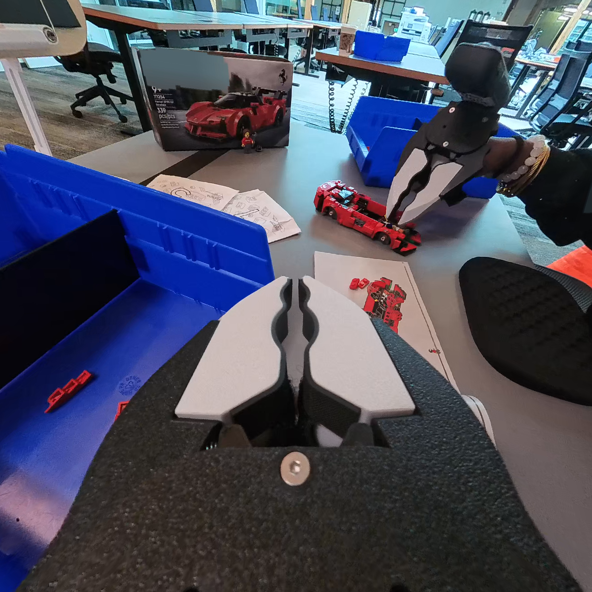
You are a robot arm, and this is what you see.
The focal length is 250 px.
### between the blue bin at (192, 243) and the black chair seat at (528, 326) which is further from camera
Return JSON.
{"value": "black chair seat"}

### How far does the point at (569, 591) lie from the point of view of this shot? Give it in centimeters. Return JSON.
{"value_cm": 3.9}

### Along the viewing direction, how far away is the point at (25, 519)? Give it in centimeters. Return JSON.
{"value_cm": 13.7}

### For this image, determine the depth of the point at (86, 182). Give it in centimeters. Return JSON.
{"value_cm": 20.5}

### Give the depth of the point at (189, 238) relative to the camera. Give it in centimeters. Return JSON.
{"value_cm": 20.1}

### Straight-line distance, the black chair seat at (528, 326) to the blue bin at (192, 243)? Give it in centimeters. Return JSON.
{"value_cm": 33.6}

